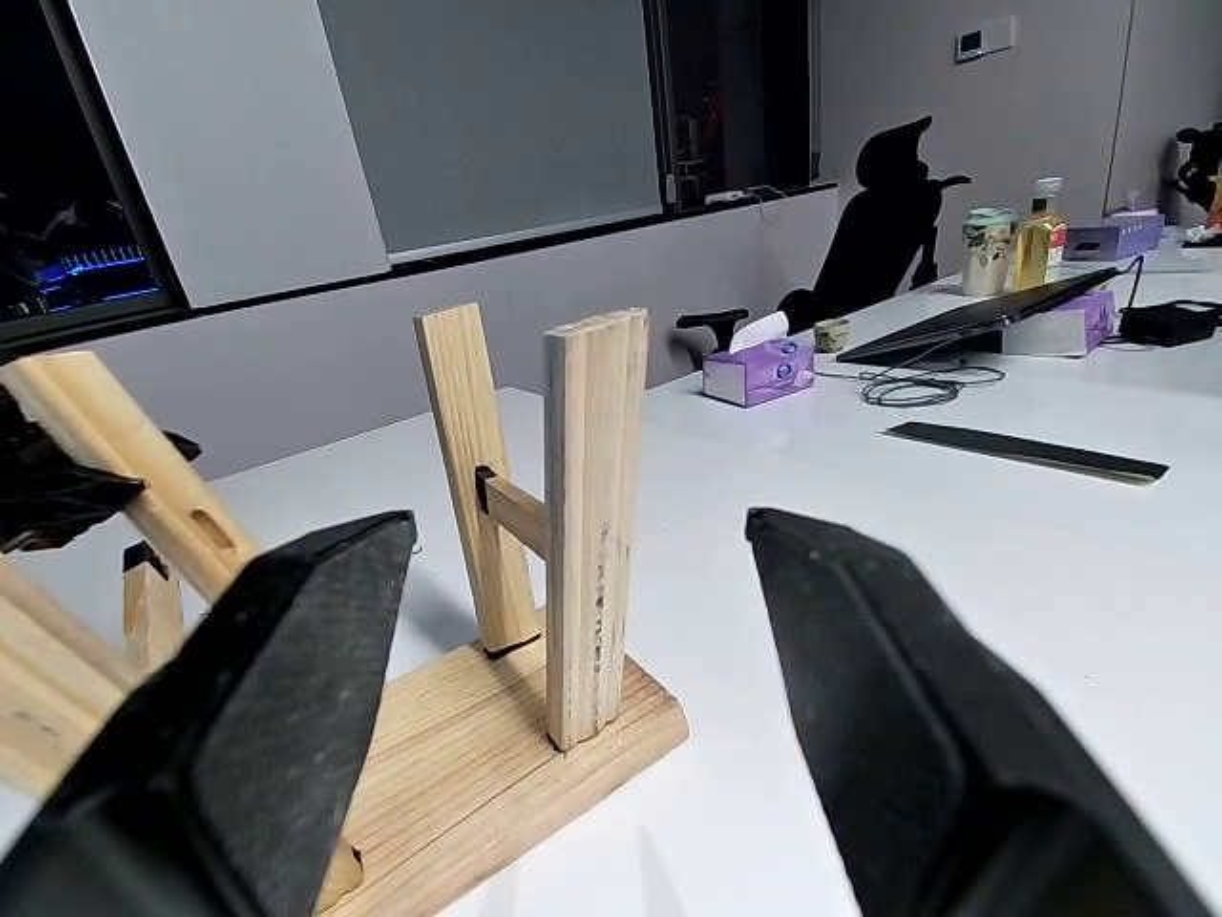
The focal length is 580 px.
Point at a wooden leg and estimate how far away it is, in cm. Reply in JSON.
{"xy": [596, 354], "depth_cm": 17.7}
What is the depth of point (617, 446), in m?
0.19
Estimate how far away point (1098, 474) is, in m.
0.47
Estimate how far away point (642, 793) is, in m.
0.27
